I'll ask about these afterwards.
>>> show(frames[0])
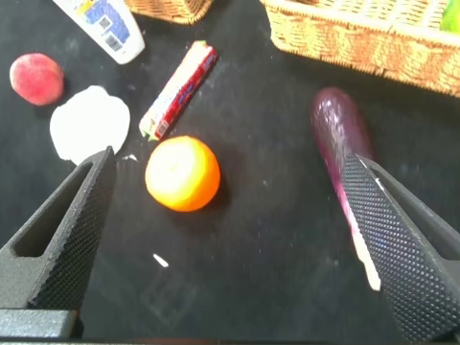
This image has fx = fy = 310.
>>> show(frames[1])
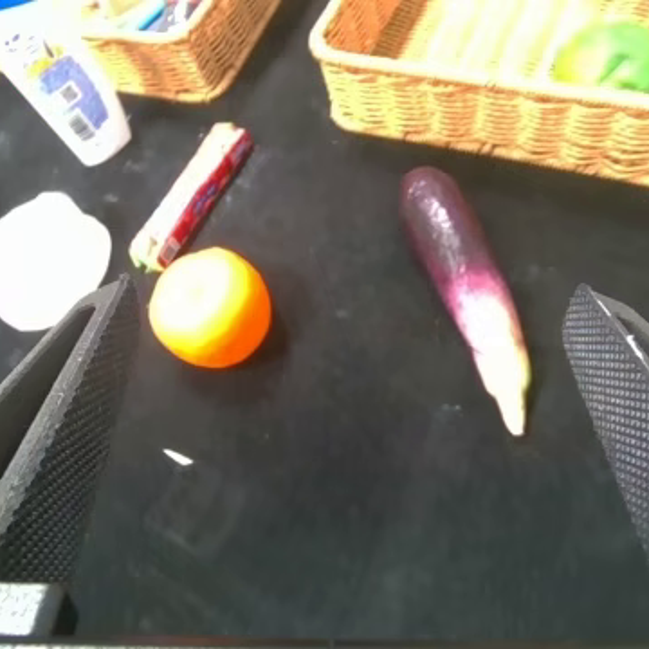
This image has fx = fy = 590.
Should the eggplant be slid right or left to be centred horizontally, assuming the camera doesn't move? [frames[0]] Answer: left
